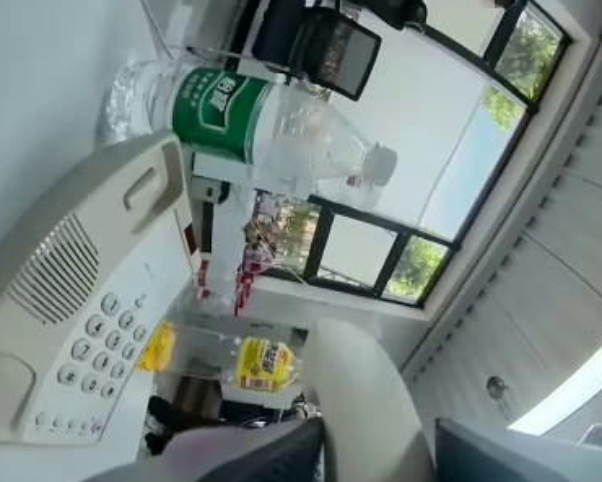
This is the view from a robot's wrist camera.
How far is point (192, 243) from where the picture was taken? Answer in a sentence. From the viewpoint of this photo, point (192, 243) is 10.3 in away.
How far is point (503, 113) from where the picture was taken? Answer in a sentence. From the viewpoint of this photo, point (503, 113) is 72.9 in away.
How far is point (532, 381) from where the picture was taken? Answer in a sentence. From the viewpoint of this photo, point (532, 381) is 47.1 in away.
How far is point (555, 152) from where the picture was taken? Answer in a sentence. From the viewpoint of this photo, point (555, 152) is 58.8 in away.
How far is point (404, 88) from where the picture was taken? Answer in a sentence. From the viewpoint of this photo, point (404, 88) is 76.8 in away.
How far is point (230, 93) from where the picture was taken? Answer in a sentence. From the viewpoint of this photo, point (230, 93) is 6.7 in away.
